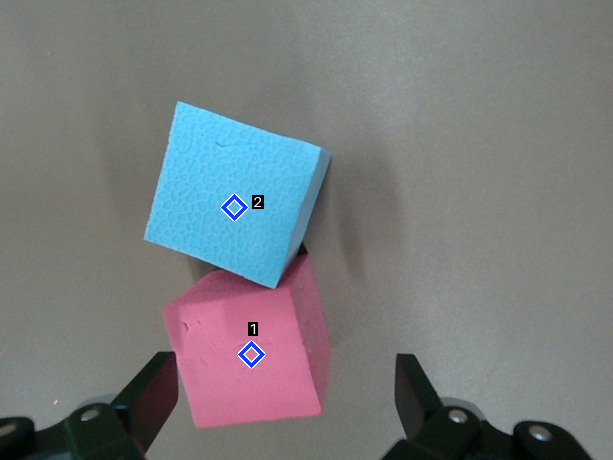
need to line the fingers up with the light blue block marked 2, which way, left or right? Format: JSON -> {"answer": "left"}
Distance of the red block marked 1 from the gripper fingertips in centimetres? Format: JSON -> {"answer_cm": 2}
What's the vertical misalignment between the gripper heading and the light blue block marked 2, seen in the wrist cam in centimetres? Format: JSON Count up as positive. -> {"up_cm": 7}
